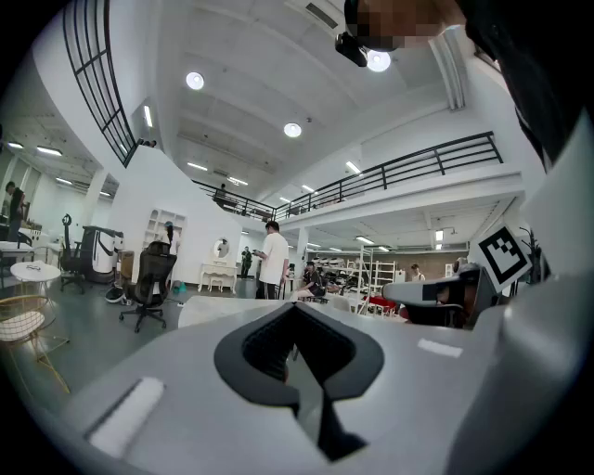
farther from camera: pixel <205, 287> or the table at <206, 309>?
pixel <205, 287>
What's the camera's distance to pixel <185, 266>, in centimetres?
around 303.9 centimetres
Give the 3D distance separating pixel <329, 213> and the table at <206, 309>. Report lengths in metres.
around 3.588 metres
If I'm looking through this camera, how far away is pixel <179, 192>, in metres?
around 2.959 metres
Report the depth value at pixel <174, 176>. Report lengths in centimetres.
around 285.0 centimetres
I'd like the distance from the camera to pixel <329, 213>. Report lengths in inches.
around 150.6 inches
